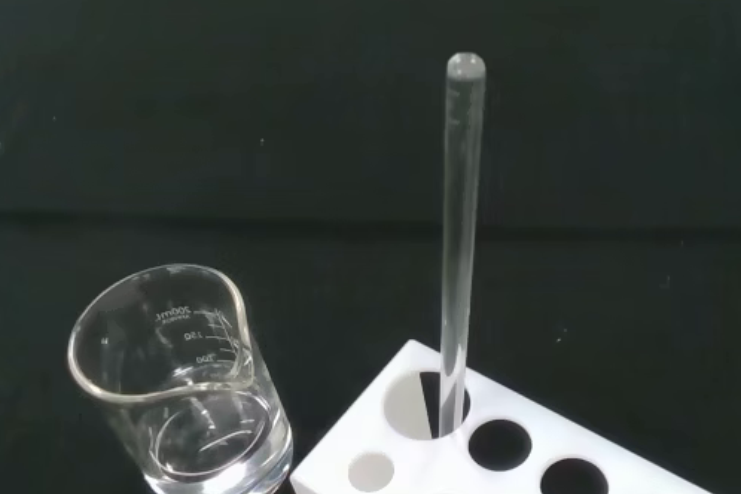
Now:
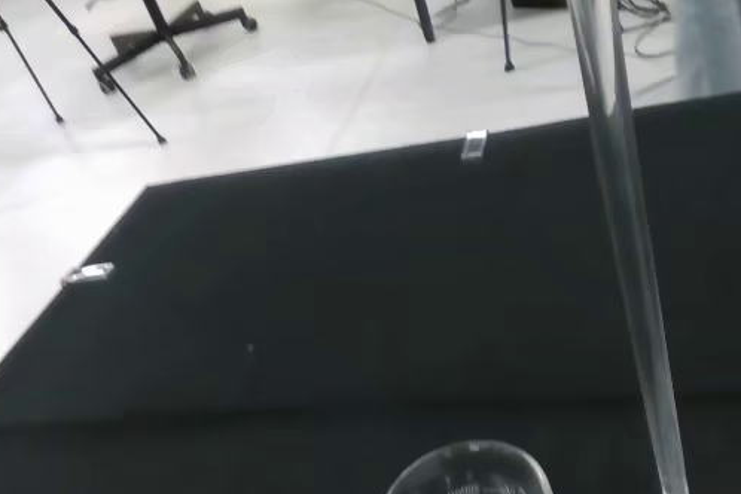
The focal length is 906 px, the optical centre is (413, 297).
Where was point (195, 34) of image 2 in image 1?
out of view
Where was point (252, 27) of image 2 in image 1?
out of view
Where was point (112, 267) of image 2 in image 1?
out of view
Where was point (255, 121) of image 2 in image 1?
out of view
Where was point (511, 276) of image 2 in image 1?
[282, 91]
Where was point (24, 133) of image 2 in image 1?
out of view
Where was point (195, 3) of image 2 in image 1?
out of view
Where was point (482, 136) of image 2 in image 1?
out of view
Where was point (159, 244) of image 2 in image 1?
out of view
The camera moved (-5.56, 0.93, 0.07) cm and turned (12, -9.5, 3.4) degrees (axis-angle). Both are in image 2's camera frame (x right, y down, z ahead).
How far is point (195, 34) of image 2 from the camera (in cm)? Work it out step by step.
Same point in image 1: out of view, so can't triangulate
Depth by eye ≈ 383.4 cm
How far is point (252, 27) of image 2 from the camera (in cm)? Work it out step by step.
Same point in image 1: out of view, so can't triangulate
Depth by eye ≈ 368.5 cm
